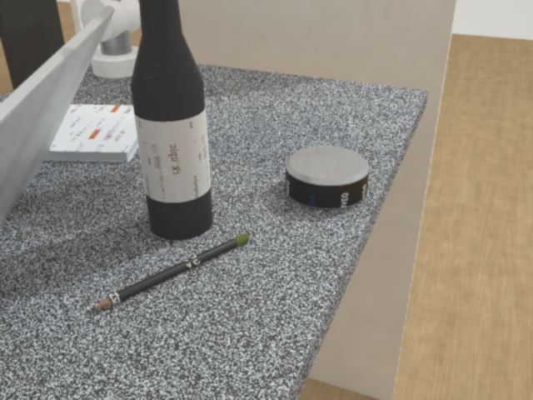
Along the camera's viewing axis, the can at (326, 177) is 52 cm out.
Along the camera's viewing axis, the pen at (171, 272) is 44 cm out.
Along the camera's viewing axis, point (457, 81) is 356 cm out.
